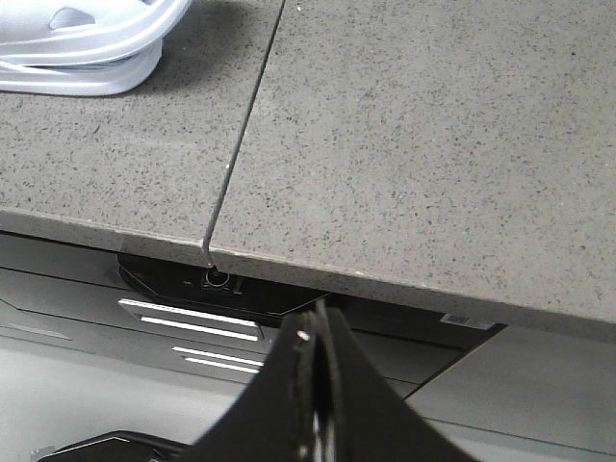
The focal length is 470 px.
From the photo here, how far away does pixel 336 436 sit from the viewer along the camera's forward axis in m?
0.067

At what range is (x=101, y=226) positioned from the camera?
0.306 meters

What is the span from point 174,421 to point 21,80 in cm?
91.5

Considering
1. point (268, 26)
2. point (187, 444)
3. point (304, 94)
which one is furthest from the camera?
point (187, 444)

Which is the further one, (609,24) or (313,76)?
(609,24)

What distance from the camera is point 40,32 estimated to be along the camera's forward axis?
0.307 metres

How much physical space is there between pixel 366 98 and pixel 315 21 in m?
0.091

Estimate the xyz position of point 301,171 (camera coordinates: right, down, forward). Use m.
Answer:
(-0.002, -0.033, 0.325)

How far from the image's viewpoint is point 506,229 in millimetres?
304

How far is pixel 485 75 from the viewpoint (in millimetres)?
365

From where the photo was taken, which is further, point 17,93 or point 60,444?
point 60,444

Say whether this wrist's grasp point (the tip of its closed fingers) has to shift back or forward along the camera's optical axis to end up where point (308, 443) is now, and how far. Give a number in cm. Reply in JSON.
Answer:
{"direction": "back", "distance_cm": 3.2}

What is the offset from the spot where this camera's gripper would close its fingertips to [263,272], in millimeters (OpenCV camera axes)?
(-30, 3, 194)

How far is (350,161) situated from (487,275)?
0.116 m

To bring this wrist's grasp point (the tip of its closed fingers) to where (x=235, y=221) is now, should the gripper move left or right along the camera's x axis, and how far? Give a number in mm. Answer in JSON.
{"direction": "left", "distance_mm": 48}

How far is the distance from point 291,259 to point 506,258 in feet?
0.438

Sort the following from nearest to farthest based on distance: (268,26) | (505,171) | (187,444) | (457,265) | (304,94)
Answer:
(457,265)
(505,171)
(304,94)
(268,26)
(187,444)

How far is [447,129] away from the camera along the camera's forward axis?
1.118 ft

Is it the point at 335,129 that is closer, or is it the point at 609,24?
the point at 335,129

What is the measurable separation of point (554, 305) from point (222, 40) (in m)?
0.305

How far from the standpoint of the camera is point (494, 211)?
0.310 m

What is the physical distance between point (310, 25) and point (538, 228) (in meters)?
0.235

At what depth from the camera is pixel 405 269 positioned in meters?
0.292

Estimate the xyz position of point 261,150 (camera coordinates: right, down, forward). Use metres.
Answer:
(-0.031, -0.049, 0.333)

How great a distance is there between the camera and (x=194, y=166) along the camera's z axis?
0.327m

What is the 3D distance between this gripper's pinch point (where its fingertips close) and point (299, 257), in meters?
0.180

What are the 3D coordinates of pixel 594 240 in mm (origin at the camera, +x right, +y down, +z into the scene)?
(181, 13, 300)
